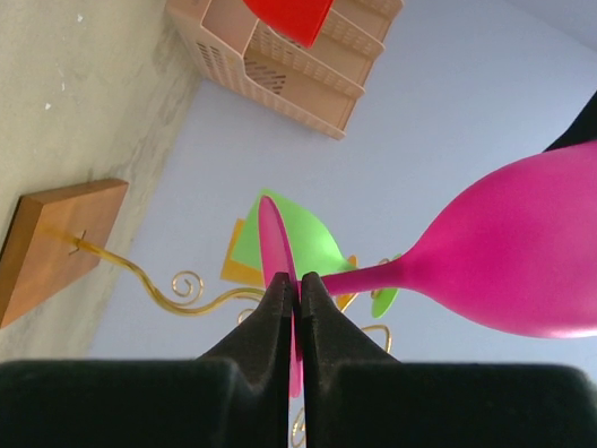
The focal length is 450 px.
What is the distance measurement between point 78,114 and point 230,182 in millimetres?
437

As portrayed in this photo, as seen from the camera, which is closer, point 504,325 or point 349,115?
point 504,325

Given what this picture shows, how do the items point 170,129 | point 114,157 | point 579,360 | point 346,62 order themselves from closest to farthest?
1. point 114,157
2. point 170,129
3. point 346,62
4. point 579,360

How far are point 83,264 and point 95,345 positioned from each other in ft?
1.27

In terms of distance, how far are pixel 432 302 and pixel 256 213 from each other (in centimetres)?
56.1

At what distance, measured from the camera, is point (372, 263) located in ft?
2.84

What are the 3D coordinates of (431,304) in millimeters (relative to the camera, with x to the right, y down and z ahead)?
(262, 160, 873)

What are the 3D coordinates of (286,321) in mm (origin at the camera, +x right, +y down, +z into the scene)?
(-3, 22, 99)

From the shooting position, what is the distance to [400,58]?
2.748 ft

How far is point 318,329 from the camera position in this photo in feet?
0.30

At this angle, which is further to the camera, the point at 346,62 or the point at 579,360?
the point at 579,360

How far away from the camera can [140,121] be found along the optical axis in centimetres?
57.4

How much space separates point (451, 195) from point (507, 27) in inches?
13.24

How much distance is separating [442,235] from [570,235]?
4.5 cm

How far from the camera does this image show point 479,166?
0.87 m

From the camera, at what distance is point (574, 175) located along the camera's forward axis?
0.17 m

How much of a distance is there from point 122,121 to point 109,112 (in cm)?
5.2

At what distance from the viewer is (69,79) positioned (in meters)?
0.36

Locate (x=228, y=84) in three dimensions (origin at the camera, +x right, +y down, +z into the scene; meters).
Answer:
(-0.118, -0.238, 0.759)

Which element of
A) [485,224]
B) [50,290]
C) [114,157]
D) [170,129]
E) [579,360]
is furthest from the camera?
[579,360]

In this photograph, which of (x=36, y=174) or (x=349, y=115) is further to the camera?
(x=349, y=115)

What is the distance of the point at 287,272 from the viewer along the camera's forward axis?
0.470ft

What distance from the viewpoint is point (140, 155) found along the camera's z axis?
64.4cm
